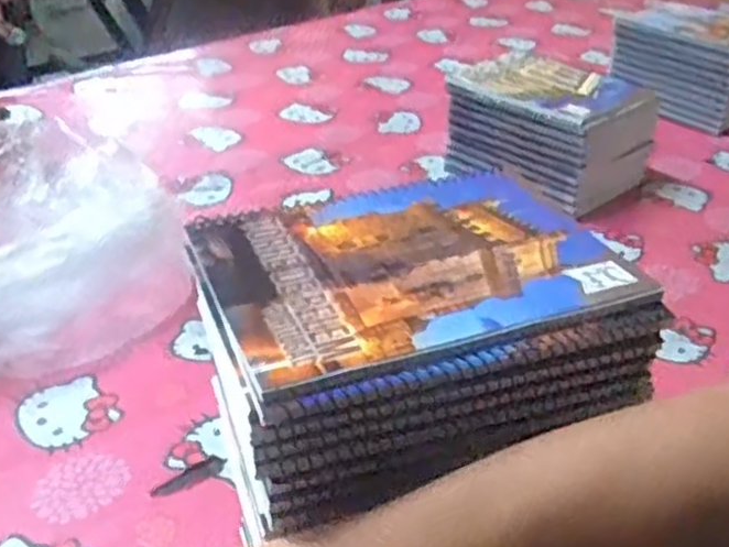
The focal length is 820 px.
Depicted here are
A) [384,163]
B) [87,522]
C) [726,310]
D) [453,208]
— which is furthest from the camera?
[384,163]

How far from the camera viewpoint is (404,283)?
0.389 meters

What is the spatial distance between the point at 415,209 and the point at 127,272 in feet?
1.255

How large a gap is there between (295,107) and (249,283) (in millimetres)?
863

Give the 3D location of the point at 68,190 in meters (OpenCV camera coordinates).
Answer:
(-0.293, -0.080, 0.843)

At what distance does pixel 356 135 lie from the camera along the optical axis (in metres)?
1.174

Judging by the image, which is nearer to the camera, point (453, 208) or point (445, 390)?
point (445, 390)

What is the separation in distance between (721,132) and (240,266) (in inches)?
40.05

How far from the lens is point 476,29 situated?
1.671m

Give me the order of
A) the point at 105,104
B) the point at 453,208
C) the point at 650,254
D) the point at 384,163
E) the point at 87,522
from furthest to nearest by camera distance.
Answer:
the point at 105,104 → the point at 384,163 → the point at 650,254 → the point at 87,522 → the point at 453,208

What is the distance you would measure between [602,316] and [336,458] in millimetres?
138

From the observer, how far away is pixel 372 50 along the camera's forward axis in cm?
148.9

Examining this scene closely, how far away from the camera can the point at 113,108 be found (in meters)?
1.255

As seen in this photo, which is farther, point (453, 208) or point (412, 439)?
point (453, 208)

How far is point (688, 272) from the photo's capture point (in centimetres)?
85.5

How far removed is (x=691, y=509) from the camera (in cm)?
30.2

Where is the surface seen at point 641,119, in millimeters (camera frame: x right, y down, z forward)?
(334, -185, 991)

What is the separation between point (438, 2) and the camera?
1831 millimetres

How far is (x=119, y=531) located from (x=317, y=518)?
249mm

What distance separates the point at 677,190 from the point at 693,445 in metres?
0.777

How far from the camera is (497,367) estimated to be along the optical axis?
13.86 inches

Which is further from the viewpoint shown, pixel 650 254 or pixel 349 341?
pixel 650 254

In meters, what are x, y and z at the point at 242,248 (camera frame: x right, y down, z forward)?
(-0.061, -0.012, 0.420)
